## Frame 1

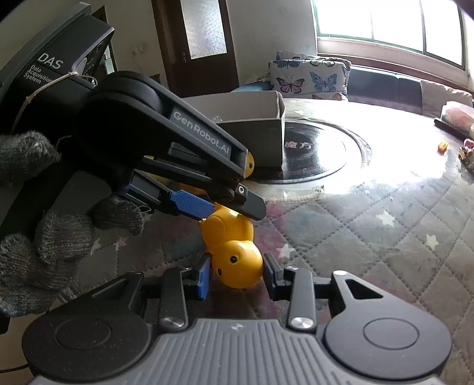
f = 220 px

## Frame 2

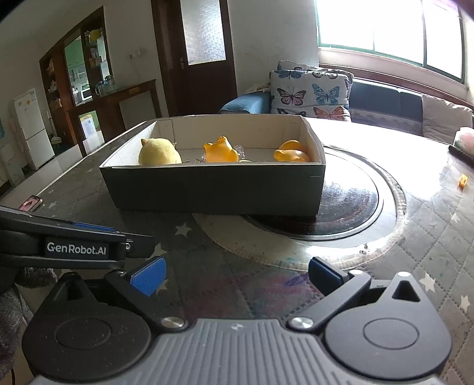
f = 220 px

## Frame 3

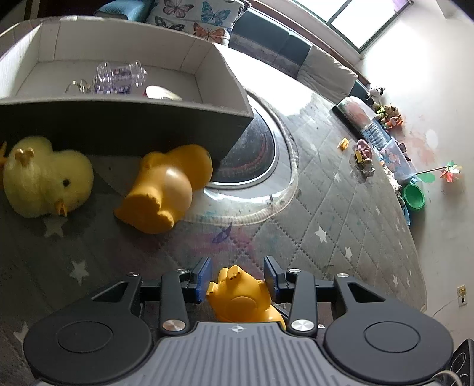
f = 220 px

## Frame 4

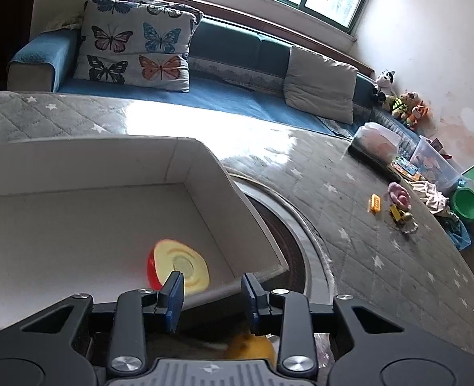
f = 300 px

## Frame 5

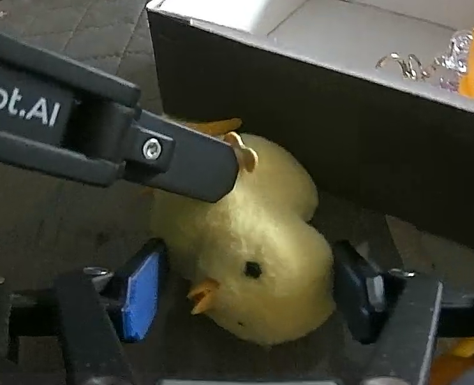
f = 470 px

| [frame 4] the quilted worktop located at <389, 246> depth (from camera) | 45 centimeters |
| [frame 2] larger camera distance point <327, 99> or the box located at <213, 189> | point <327, 99> |
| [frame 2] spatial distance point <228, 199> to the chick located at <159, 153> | 10 centimeters |
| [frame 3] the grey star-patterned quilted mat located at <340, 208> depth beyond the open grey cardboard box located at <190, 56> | 6 centimeters |
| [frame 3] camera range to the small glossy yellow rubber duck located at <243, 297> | 13 centimeters |
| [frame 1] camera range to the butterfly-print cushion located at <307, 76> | 138 centimeters |
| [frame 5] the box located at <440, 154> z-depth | 16 centimeters |
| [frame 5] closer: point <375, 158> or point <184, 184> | point <184, 184> |
